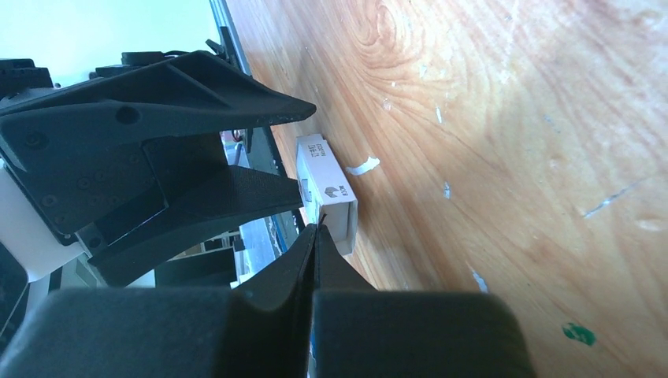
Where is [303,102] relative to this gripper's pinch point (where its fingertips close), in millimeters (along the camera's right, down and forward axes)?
(-7, -61, 16)

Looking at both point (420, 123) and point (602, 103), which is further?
point (420, 123)

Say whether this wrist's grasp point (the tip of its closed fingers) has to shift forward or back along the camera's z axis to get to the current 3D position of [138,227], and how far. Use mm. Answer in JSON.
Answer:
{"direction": "forward", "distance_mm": 26}

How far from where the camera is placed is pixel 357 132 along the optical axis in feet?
0.471

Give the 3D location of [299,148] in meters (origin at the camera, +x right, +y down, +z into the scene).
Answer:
(-0.016, -0.020, 0.176)

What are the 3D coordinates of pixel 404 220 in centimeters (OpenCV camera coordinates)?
(2.6, 1.2, 12.0)

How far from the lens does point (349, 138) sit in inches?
5.97

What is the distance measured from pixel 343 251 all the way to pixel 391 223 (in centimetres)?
3.7

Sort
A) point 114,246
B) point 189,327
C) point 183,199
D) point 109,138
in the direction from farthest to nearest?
point 183,199 → point 114,246 → point 109,138 → point 189,327

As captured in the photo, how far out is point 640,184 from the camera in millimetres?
52

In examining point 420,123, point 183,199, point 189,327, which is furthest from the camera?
point 183,199

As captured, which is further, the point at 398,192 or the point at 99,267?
the point at 99,267

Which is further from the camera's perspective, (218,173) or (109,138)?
(218,173)

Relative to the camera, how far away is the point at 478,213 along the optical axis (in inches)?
3.38

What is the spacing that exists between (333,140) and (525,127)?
108 mm

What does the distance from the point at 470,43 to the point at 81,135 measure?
147 millimetres

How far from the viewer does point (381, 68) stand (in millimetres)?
117

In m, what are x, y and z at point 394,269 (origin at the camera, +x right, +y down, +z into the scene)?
(0.025, 0.032, 0.132)

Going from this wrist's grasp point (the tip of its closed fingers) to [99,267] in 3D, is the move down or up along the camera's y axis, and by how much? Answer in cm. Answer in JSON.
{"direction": "down", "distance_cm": 1.9}

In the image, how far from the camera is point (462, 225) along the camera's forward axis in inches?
3.62

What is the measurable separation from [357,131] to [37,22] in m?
0.724

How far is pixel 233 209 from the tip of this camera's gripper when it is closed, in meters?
0.059

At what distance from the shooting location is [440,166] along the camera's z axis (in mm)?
96

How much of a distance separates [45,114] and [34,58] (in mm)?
683

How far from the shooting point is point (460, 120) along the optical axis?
8.6 centimetres

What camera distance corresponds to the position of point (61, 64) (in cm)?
63.6

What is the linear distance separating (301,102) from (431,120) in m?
0.083
